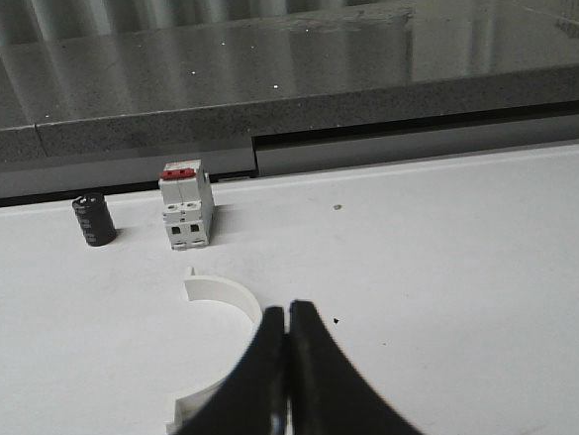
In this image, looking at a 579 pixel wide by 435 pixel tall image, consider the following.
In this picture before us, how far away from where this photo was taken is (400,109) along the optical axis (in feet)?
1.760

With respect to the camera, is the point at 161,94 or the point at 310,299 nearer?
the point at 310,299

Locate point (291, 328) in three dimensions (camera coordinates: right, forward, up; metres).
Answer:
(0.000, 0.101, -0.023)

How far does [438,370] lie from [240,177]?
34.8 centimetres

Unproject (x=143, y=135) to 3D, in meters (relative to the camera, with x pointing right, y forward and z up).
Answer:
(-0.163, 0.540, 0.091)

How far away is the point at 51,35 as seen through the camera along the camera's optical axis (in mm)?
1011

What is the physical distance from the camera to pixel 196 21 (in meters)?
1.038

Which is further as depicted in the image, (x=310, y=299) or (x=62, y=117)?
(x=62, y=117)

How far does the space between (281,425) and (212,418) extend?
1.0 centimetres

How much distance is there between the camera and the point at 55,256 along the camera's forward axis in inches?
19.13

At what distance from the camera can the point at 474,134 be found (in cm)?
57.8

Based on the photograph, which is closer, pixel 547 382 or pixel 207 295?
pixel 547 382

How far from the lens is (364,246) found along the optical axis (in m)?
0.446

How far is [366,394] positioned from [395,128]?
1.753ft

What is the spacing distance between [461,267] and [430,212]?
8.9cm

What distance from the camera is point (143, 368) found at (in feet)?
1.138

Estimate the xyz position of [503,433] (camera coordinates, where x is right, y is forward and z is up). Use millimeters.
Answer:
(119, 277, -120)

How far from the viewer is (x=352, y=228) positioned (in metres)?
0.473

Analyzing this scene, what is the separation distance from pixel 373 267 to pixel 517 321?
117 mm

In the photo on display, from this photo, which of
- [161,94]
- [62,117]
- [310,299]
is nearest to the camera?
[310,299]

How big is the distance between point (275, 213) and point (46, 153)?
0.877ft

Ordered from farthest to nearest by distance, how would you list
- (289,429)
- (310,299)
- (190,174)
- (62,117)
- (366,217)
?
(62,117)
(366,217)
(190,174)
(310,299)
(289,429)

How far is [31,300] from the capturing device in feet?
1.404
